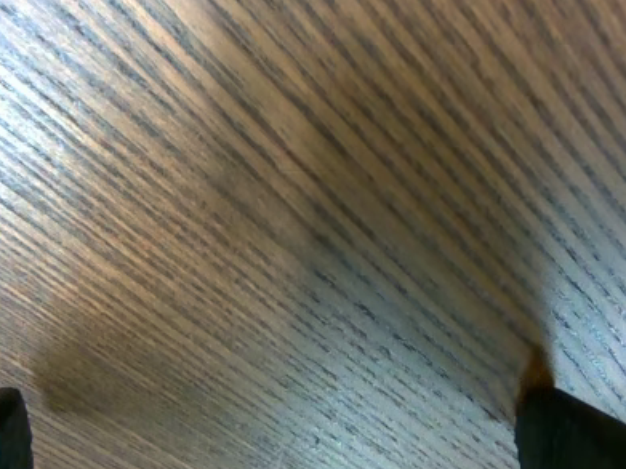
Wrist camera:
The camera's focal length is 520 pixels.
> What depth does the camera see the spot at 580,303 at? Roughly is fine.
0.09 m
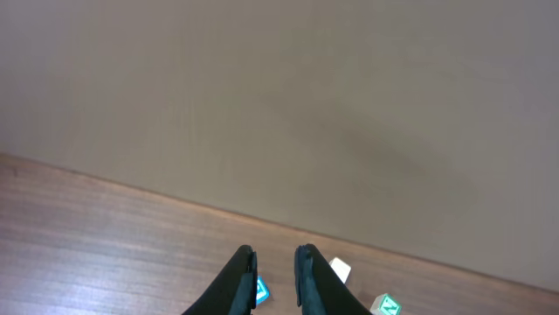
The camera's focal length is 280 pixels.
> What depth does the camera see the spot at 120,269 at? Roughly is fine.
0.42 m
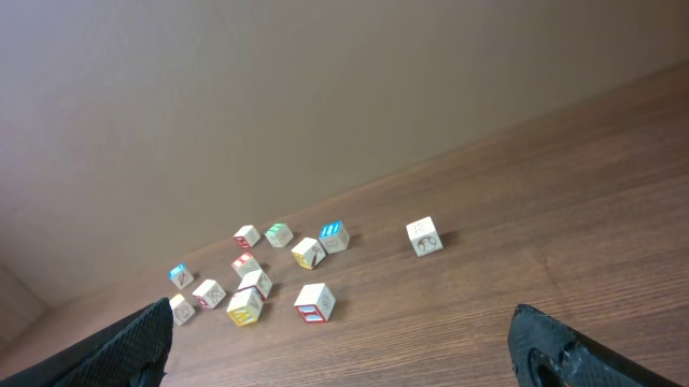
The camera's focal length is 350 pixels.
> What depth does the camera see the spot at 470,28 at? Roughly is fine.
0.52 m
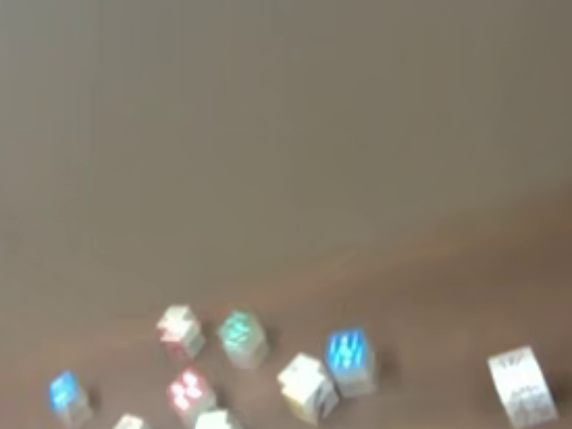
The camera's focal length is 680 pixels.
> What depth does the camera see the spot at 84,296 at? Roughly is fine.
0.79 m
